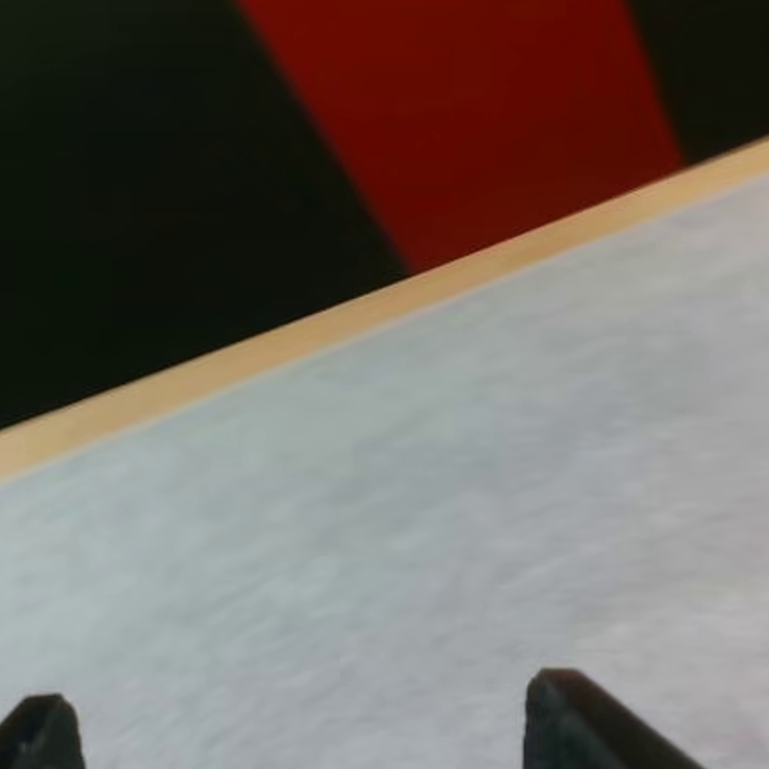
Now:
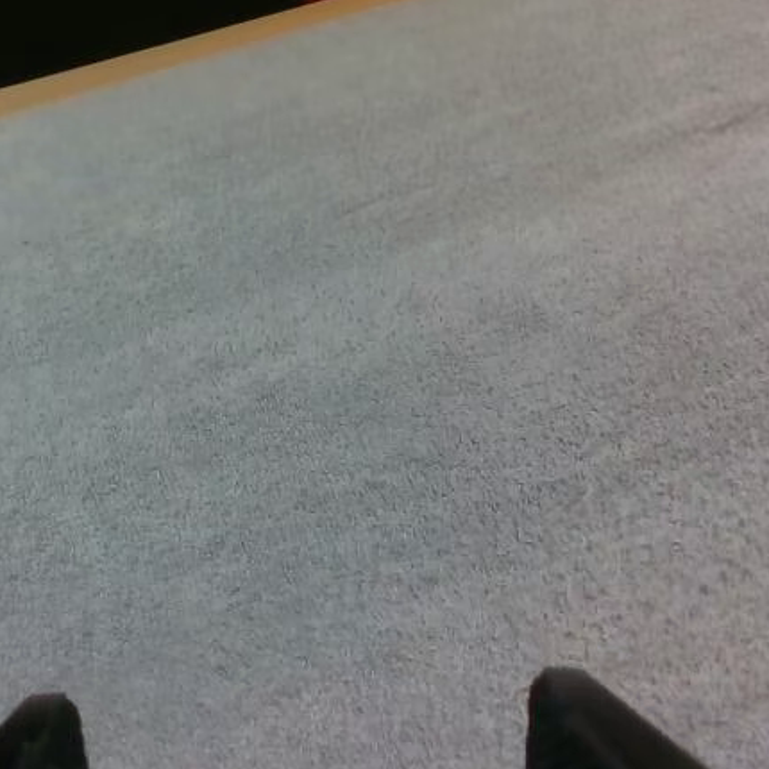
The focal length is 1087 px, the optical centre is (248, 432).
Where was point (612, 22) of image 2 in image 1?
[748, 310]
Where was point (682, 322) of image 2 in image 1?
out of view
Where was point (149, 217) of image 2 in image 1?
[292, 585]
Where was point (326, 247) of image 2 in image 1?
[494, 633]
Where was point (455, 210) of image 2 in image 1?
[627, 579]
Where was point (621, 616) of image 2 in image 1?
out of view
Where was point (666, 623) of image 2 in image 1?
out of view
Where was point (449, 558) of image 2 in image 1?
out of view
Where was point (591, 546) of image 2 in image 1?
out of view
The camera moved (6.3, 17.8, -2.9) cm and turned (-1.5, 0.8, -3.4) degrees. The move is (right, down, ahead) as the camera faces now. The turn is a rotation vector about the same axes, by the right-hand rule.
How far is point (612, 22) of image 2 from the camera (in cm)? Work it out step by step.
Match in image 1: (748, 310)
Lens distortion: small
Corrected for the turn = (748, 310) rotated by (1.5, -0.8, 3.4) degrees = (738, 311)
Disparity in y = 311 - 22 = 289 px
Pixels from centre = 311 - 432 = -121 px
Depth = (focal length · move down - pixels from centre · move ahead) / disparity = (1087 · 17.8 - (-121) · (-2.9)) / 289 = (19348.6 - 350.9) / 289 = 18997.7 / 289 = 65.7 cm
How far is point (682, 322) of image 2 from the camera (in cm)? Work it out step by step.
Match in image 1: out of view, so can't triangulate
Depth by eye ≈ 47.0 cm
